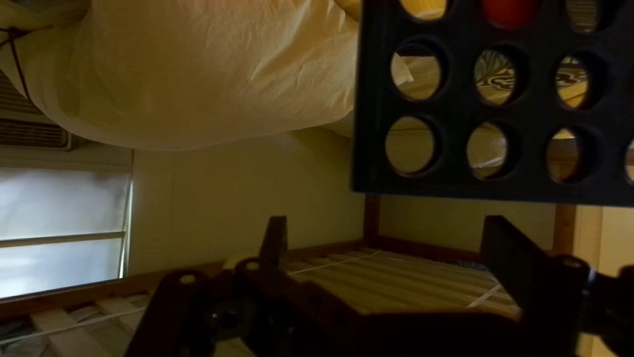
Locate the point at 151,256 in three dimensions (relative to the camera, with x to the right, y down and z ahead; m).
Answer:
(-0.559, 0.253, 1.215)

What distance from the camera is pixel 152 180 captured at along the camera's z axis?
3.954 feet

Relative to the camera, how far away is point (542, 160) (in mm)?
155

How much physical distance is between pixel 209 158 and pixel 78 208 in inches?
17.78

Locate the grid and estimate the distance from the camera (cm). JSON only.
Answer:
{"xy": [455, 190], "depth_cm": 15.4}

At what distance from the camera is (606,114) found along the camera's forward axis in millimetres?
154

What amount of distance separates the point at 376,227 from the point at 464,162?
2.023 m

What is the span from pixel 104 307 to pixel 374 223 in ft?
4.775

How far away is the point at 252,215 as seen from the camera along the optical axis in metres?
1.514

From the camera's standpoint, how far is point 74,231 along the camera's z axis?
1.049 metres

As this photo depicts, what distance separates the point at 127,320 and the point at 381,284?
34.89 inches

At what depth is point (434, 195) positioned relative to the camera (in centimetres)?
15.4

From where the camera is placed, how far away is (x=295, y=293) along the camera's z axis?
9.4cm

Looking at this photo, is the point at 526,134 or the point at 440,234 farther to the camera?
the point at 440,234

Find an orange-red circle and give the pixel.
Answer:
(510, 10)

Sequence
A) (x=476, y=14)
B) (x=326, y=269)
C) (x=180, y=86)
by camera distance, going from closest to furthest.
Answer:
(x=476, y=14), (x=180, y=86), (x=326, y=269)

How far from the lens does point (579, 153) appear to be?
16.7 centimetres

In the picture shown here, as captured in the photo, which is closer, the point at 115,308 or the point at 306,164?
the point at 115,308

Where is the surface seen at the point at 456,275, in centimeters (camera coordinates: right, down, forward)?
(59.7, 41.1, 158.2)
